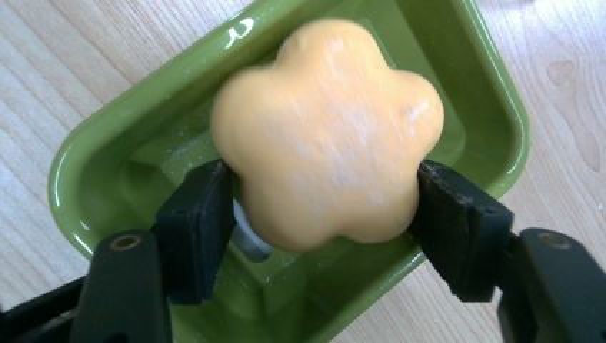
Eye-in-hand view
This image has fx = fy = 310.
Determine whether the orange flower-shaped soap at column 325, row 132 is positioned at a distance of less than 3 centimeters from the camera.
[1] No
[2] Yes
1
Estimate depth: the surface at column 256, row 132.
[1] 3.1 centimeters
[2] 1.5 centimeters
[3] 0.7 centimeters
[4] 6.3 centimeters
4
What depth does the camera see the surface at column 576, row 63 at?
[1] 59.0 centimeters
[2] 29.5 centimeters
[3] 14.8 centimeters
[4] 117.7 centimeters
3
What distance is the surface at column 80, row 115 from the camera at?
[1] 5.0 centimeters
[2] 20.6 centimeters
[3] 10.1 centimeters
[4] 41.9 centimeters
3
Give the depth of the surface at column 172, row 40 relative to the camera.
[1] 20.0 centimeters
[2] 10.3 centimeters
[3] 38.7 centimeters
2
